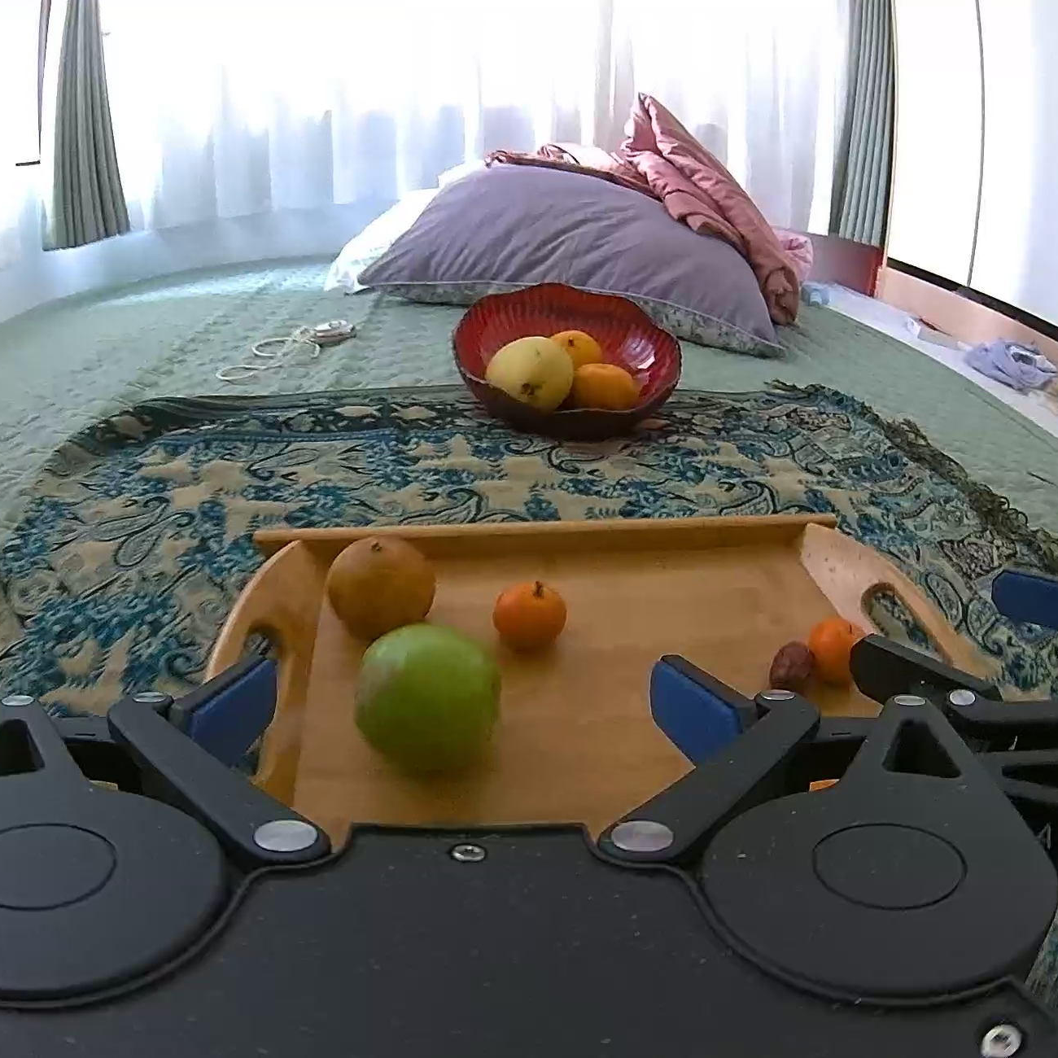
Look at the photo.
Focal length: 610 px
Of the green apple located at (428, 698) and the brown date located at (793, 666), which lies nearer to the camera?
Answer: green apple
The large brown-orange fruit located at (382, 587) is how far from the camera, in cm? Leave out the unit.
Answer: 27.2
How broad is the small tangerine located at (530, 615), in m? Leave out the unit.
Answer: 0.035
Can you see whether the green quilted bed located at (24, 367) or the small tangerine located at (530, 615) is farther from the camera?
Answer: green quilted bed
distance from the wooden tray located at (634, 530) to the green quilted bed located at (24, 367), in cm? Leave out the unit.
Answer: 97.0
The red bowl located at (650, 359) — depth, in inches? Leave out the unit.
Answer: 22.1
